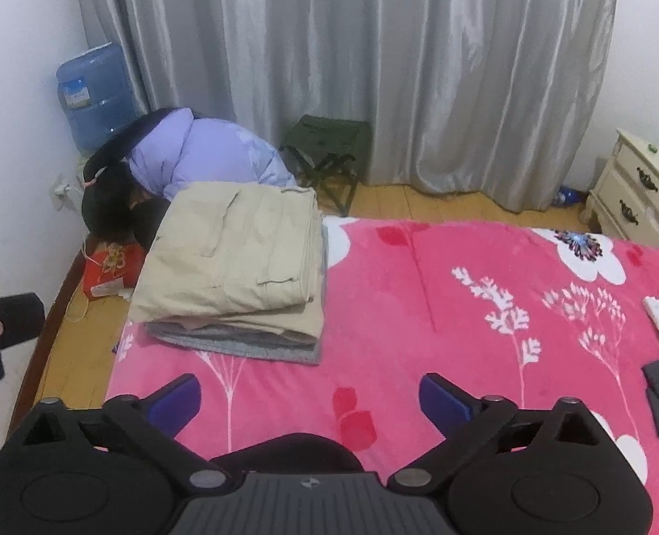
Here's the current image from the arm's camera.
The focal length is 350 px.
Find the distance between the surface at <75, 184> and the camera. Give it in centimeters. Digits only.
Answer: 104.5
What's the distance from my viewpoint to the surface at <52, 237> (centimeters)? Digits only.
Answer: 94.8
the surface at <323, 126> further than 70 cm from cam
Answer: yes
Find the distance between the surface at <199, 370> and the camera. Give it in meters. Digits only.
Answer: 0.399
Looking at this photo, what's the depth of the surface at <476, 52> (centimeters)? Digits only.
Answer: 101.7
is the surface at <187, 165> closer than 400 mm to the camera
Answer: no
